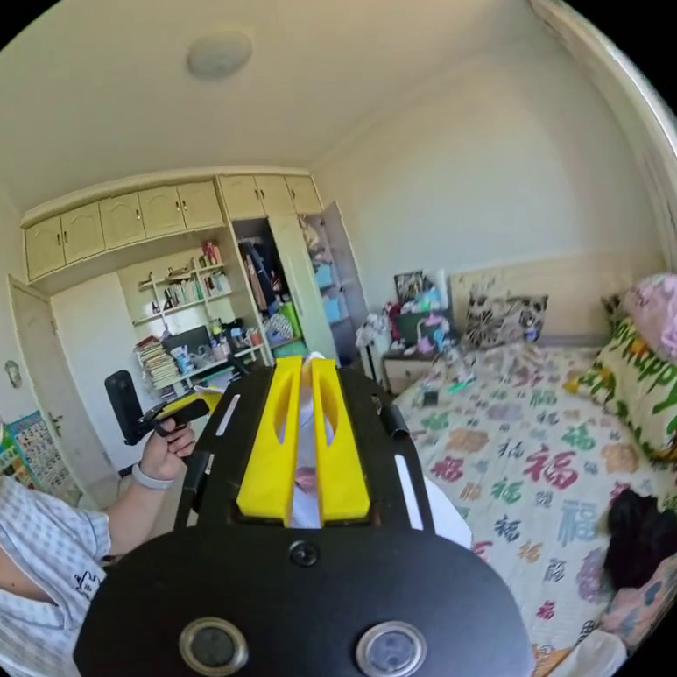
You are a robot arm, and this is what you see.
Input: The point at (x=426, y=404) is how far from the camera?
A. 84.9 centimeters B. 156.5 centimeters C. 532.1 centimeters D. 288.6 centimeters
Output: B
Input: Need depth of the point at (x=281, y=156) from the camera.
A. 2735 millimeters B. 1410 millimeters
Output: A
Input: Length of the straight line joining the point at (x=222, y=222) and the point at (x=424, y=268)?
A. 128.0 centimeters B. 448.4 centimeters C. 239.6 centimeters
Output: C
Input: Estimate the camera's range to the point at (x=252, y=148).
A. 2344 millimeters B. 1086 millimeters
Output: A
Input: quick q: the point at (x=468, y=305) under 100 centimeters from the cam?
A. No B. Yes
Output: A
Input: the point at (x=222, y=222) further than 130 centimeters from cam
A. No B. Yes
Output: B
